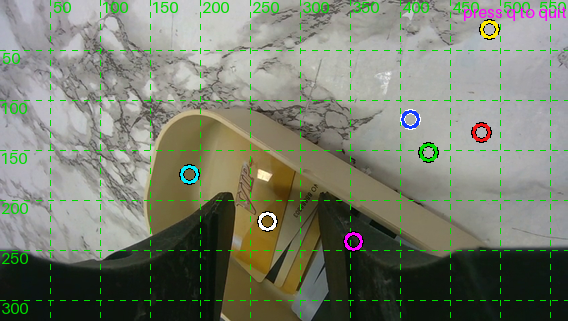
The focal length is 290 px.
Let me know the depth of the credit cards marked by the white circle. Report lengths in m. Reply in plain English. Measured from the camera, the credit cards marked by the white circle is 0.170 metres away.
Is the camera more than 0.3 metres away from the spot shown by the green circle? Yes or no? No.
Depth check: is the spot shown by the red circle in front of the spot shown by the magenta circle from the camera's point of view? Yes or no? No.
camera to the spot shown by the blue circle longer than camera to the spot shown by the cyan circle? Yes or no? No.
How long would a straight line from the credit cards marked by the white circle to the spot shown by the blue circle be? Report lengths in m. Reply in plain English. The spot shown by the blue circle lies at a distance from the credit cards marked by the white circle of about 0.094 metres.
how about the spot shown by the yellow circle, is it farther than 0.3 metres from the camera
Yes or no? No.
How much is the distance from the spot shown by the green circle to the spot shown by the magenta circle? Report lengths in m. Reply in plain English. The Euclidean distance from the spot shown by the green circle to the spot shown by the magenta circle measures 0.074 metres.
